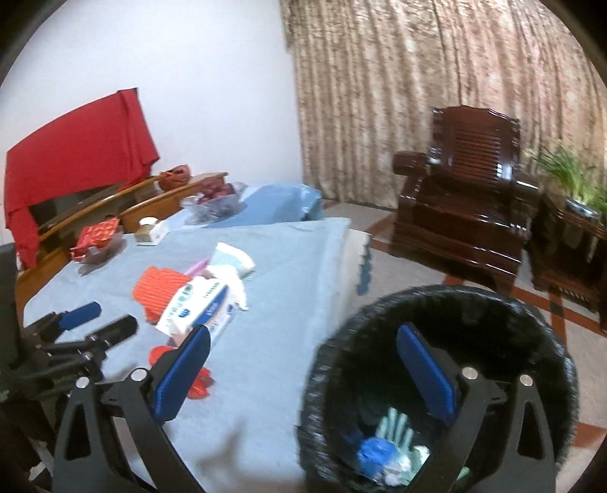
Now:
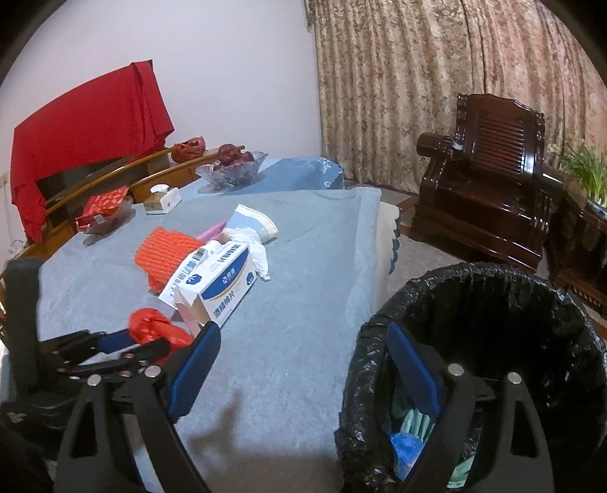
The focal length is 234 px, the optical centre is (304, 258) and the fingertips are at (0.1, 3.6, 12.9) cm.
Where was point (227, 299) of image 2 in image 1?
[212, 328]
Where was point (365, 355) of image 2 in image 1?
[318, 370]
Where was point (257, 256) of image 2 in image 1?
[235, 290]
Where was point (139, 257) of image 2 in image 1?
[136, 293]
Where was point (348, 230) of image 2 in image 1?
[316, 261]
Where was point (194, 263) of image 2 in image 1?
[184, 298]
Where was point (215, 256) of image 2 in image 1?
[201, 292]
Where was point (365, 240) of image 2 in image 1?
[328, 271]
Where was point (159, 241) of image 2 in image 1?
[153, 278]
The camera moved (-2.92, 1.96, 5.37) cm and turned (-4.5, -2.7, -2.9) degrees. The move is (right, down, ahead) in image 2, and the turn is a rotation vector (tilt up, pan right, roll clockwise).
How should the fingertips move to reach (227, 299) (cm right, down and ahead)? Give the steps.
Same point in image 1: (212, 328)
Lens distortion: small
With the camera's turn undone = (212, 328) rotated by (4.5, 2.7, 2.9) degrees = (223, 303)
Parallax in x = 223 − 227 = -4 px, too small to triangulate
Estimated depth ≈ 25.0 cm
Right of the camera ≈ -8.6 cm
Down from the camera ≈ 4.6 cm
Offset = (right, down, depth) − fingertips = (-8.6, 4.6, 25.0) − (0.1, 3.6, 12.9) = (-8.7, 1.0, 12.1) cm
Would the fingertips close on that exact spot? no
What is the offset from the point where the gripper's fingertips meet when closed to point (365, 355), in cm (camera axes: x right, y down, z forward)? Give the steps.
Same point in image 1: (318, 370)
Lens distortion: too large to triangulate
Estimated depth ≈ 16.8 cm
Right of the camera ≈ 4.9 cm
Down from the camera ≈ 7.6 cm
Offset = (right, down, depth) − fingertips = (4.9, 7.6, 16.8) − (0.1, 3.6, 12.9) = (4.8, 4.0, 3.9) cm
Would the fingertips close on that exact spot? no
